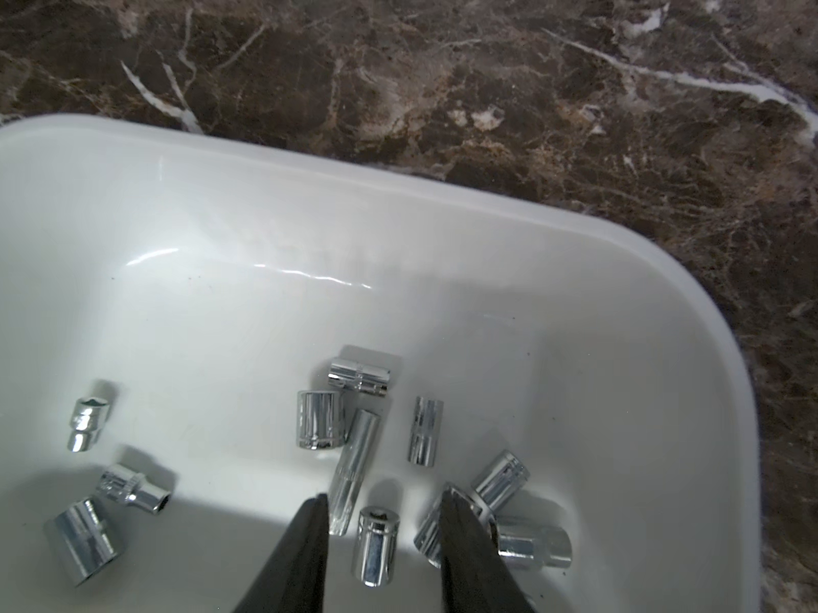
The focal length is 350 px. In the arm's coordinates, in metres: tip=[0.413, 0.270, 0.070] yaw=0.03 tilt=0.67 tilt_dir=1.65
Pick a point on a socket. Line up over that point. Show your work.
Socket: pixel (376, 546)
Spot straight below the gripper: (386, 470)
Error right in the image ≈ -0.004 m
Error up in the image ≈ -0.026 m
Image right, in the arm's axes = (cos(yaw), sin(yaw)) = (cos(0.03), sin(0.03)) = (1.000, 0.030)
Image up, in the arm's axes = (-sin(yaw), cos(yaw)) = (-0.030, 1.000)
Move = error right × image right + error up × image up = -0.004 × (1.000, 0.030) + (-0.026) × (-0.030, 1.000) = (-0.003, -0.026) m
Target = tip + move = (0.413, 0.270) + (-0.003, -0.026) = (0.410, 0.244) m
Length of the move = √((-0.003)² + (-0.026)²) = 0.026 m
Already lined up (within 0.02 m)? 0.026 ≥ 0.02, so no
